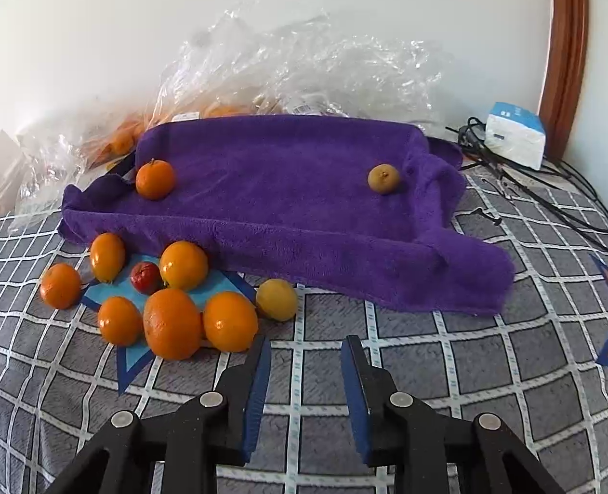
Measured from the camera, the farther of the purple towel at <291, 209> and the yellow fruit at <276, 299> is the purple towel.
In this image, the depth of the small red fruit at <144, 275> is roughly 186 millimetres.
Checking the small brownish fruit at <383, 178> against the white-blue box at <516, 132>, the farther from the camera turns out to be the white-blue box.
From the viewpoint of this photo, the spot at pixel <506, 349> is 141 millimetres away.
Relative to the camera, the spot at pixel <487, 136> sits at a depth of 332 millimetres.
